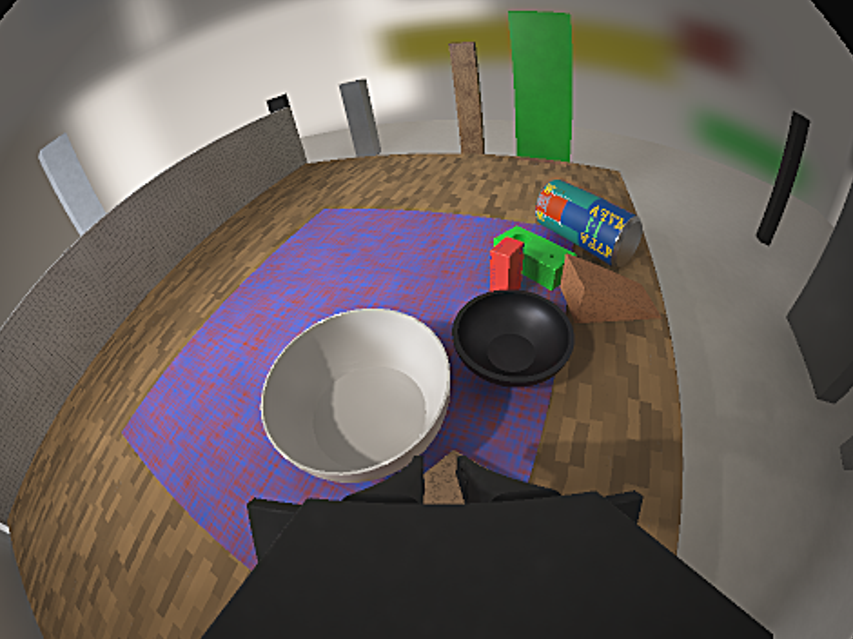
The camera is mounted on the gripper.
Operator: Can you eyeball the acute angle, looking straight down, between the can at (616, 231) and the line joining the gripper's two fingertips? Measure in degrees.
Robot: About 58°
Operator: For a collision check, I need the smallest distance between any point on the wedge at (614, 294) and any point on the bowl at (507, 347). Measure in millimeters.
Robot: About 25 mm
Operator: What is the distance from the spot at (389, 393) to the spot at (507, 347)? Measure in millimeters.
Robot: About 105 mm
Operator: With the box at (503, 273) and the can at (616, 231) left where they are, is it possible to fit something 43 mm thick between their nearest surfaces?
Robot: Yes
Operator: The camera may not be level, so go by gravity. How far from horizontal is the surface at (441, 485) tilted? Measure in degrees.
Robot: About 39°
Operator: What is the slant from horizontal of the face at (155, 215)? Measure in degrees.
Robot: About 90°
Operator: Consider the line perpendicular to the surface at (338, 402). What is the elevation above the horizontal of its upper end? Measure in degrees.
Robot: About 90°
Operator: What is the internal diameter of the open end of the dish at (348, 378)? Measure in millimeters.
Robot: About 127 mm
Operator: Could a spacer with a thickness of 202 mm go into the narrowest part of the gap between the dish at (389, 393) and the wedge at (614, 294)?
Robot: No
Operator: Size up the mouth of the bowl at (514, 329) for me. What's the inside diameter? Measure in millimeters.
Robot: About 88 mm
